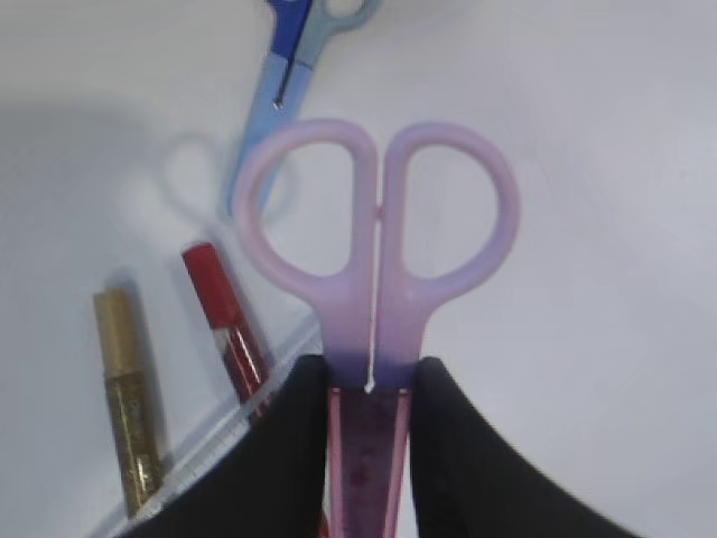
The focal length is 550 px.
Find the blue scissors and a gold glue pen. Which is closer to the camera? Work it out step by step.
Blue scissors: at (292, 57), depth: about 23.4 cm
Gold glue pen: at (129, 404), depth: about 21.1 cm
Comparison: 21.1 < 23.4
Closer: gold glue pen
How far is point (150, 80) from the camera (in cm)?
22.9
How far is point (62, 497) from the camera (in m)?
0.217
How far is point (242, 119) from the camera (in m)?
0.232
